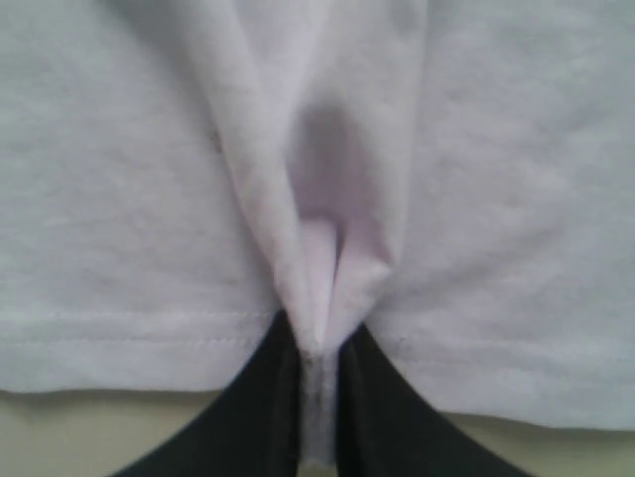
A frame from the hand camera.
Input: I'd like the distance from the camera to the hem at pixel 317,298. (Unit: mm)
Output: roughly 113 mm
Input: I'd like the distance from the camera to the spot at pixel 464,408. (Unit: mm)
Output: roughly 123 mm
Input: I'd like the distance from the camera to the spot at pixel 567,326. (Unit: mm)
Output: roughly 124 mm
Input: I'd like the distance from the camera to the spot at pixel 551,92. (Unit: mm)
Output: roughly 117 mm
